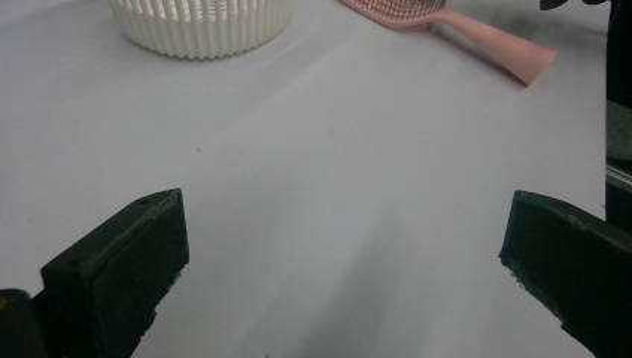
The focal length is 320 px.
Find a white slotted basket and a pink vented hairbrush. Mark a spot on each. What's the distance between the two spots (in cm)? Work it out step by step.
White slotted basket: pixel (231, 26), depth: about 22.6 cm
Pink vented hairbrush: pixel (523, 55), depth: about 26.8 cm
Gap in the image plane: about 23.3 cm
Depth gap = 26.8 - 22.6 = 4.2 cm
Total distance = sqrt(gap in the image plane^2 + depth gap^2) = sqrt(23.3^2 + 4.2^2) = 23.7 cm
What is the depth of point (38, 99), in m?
0.200
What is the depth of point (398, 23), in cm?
30.9
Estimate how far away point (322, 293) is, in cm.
14.9
